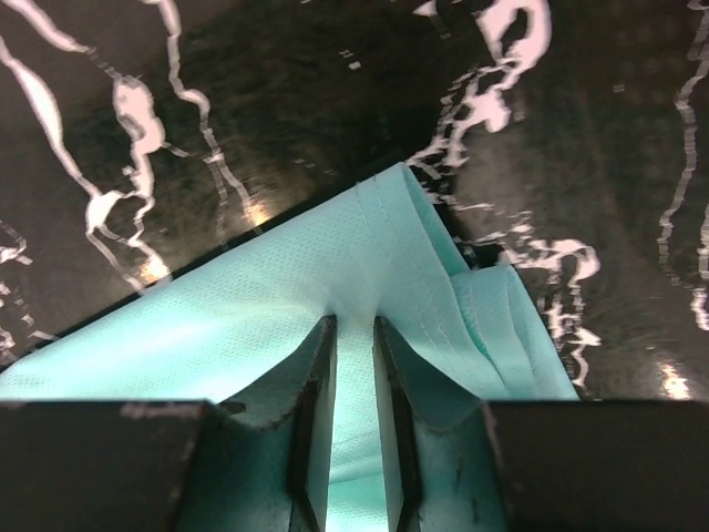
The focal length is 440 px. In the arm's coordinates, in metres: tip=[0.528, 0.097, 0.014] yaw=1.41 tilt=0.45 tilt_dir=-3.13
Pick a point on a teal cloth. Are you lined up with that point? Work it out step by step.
Teal cloth: pixel (372, 254)
Going straight down, the gripper lands at: (353, 327)
Offset right in the image ≈ 0.007 m
Offset up in the image ≈ 0.028 m
Image right, in the arm's axes = (cos(yaw), sin(yaw)) = (cos(1.41), sin(1.41)) = (0.160, 0.987)
Image up, in the arm's axes = (-sin(yaw), cos(yaw)) = (-0.987, 0.160)
Move = offset right * image right + offset up * image up = 0.007 * (0.160, 0.987) + 0.028 * (-0.987, 0.160) = (-0.027, 0.011) m
Target = tip + move = (0.528, 0.097) + (-0.027, 0.011) = (0.501, 0.108) m
Distance to move = sqrt((-0.027)^2 + 0.011^2) = 0.029 m
Lined up (within 0.02 m)? 0.029 >= 0.02, so no
